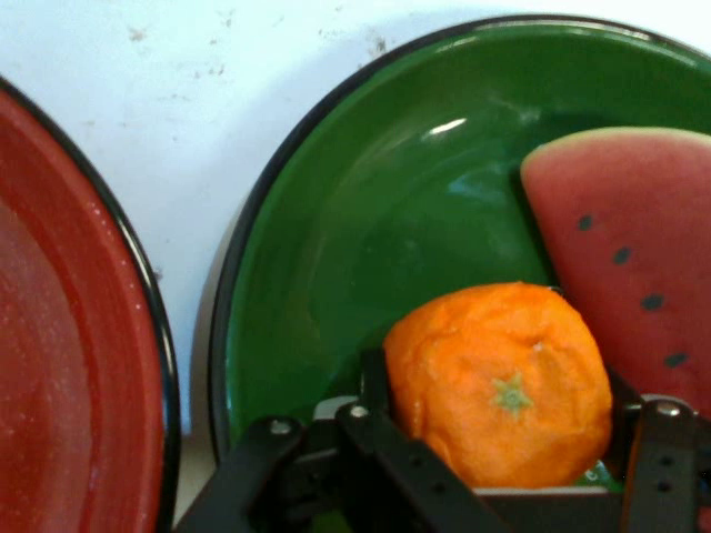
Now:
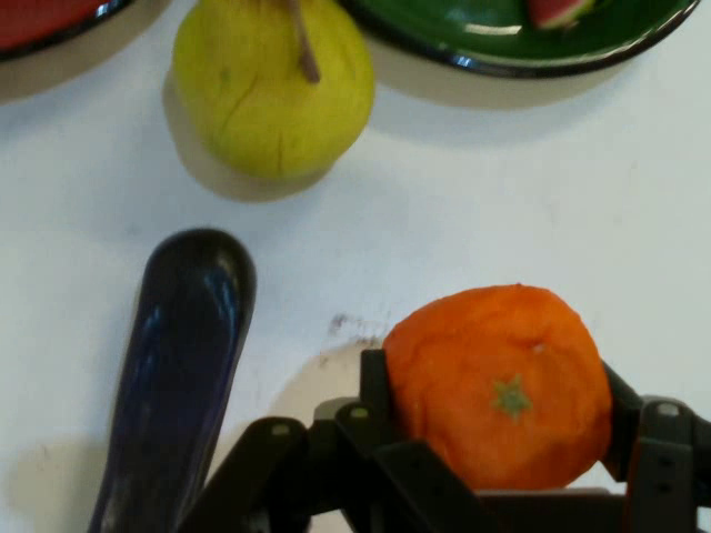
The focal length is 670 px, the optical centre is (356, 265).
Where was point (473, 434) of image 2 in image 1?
moved
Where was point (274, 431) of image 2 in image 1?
on the gripper
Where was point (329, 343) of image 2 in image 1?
out of view
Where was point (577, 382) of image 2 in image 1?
moved
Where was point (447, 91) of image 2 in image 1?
out of view
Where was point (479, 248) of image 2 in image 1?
out of view
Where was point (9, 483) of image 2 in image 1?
out of view
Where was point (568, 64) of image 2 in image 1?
out of view
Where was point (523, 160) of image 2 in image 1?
out of view
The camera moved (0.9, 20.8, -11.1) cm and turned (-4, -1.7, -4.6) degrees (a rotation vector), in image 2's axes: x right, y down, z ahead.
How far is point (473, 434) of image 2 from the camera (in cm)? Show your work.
In image 1: it moved, so can't triangulate
Depth by eye ~ 14.2 cm
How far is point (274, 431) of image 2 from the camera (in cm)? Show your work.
In image 1: it moves with the camera, so can't triangulate
Depth by eye ~ 13.0 cm
